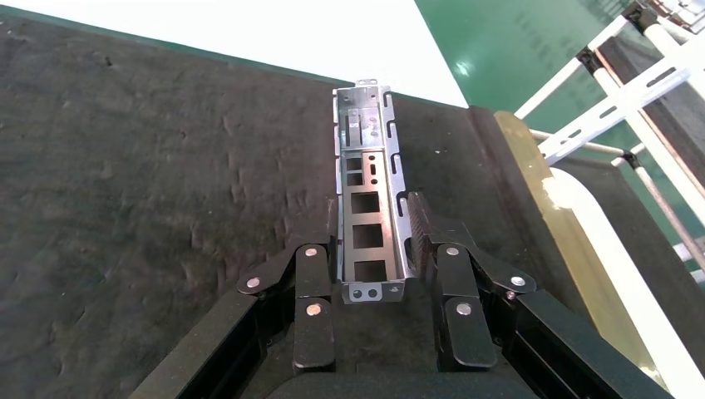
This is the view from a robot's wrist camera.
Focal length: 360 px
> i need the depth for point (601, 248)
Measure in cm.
approximately 36.5cm
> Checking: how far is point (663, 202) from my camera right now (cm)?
approximately 141.6cm
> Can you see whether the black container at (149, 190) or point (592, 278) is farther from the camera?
point (592, 278)
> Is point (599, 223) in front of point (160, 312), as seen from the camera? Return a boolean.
false
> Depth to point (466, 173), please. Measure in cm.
approximately 26.3cm
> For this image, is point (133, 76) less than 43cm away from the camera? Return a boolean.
true
